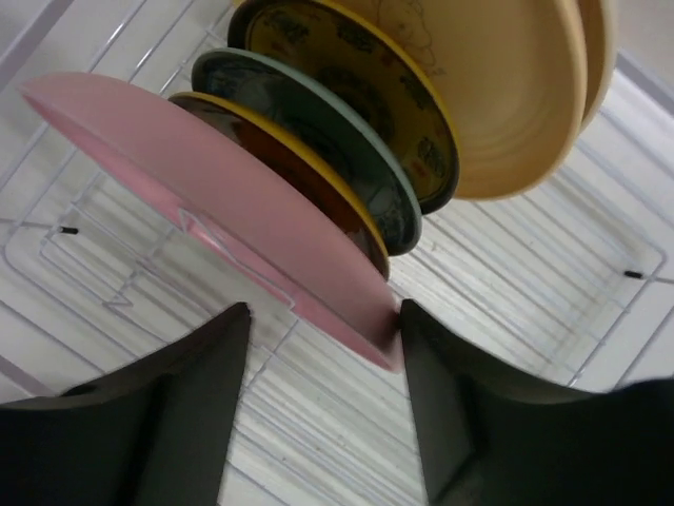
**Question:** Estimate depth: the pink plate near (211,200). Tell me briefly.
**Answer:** Looks like 105 mm.

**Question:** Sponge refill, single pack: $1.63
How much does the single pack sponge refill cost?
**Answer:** The single pack sponge refill costs $1.63.

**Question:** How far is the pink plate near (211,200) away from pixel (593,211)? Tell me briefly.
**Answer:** I get 325 mm.

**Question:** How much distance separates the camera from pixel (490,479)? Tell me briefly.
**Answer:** That's 64 mm.

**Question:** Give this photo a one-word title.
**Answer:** Dishware

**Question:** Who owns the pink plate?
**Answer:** Can't tell from the photo

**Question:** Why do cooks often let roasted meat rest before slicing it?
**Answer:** Resting helps the meat hold on to its juices when it is cut.

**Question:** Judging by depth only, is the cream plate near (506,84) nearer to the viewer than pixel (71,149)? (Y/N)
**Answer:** Y

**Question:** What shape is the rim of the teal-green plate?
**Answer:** Round, like a circle

